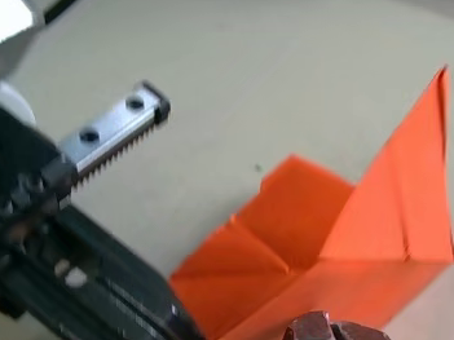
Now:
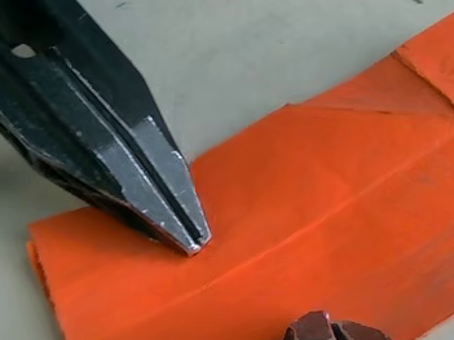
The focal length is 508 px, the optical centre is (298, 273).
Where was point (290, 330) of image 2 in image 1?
on the gripper
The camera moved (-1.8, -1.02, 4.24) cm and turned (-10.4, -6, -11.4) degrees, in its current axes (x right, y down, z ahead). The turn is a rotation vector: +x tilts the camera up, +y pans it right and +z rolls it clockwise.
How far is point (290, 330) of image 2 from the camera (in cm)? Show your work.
Match in image 1: it moves with the camera, so can't triangulate
Estimated depth ≈ 8.5 cm
